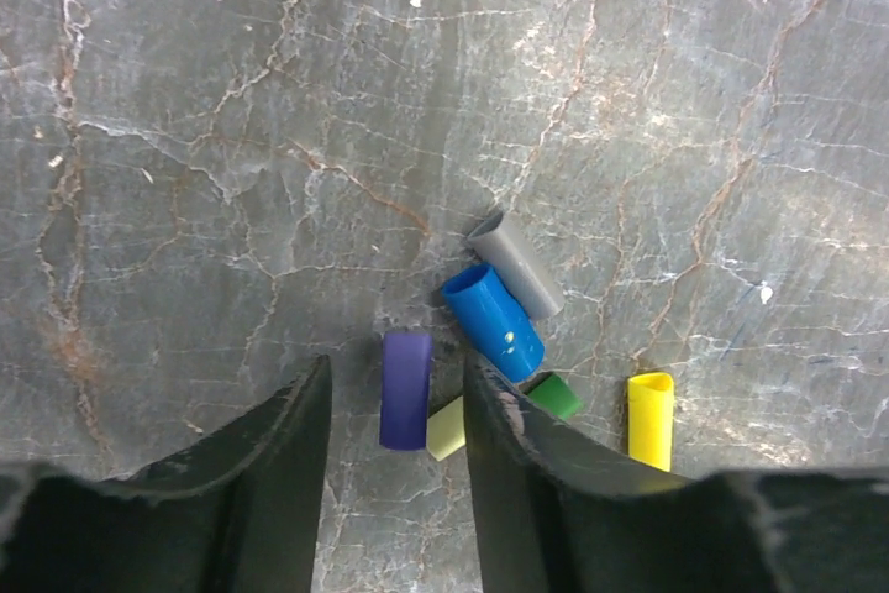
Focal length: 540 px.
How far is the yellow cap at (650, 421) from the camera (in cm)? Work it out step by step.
Physical size ≈ 1.2 cm
Edges: (629, 421), (672, 421)
Size in the image = 672 - 629 = 43 px
Depth = focal length · physical size / size in the image = 540 · 1.2 / 43 = 15.1 cm
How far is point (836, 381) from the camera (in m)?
0.171
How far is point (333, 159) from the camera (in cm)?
13.6
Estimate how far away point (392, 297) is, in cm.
14.9
